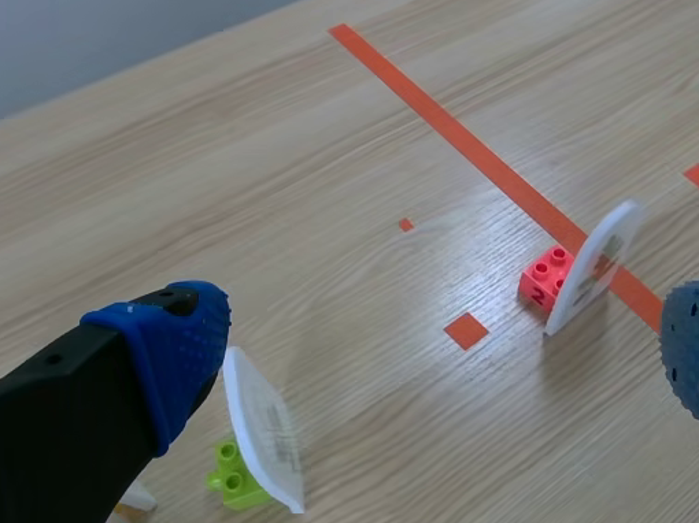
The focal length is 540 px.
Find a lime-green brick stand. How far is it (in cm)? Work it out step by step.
Location: (241, 492)
Endpoints: (215, 453), (249, 507)
Apparent size = √((249 - 215)² + (507 - 453)²) = 64 px
Actual size ≈ 3.0 cm
Distance from the camera = focal length × actual size / apparent size = 540 × 3.0 / 64 = 25.3 cm
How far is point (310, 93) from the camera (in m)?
0.436
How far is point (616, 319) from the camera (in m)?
0.319
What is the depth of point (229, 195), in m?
0.382
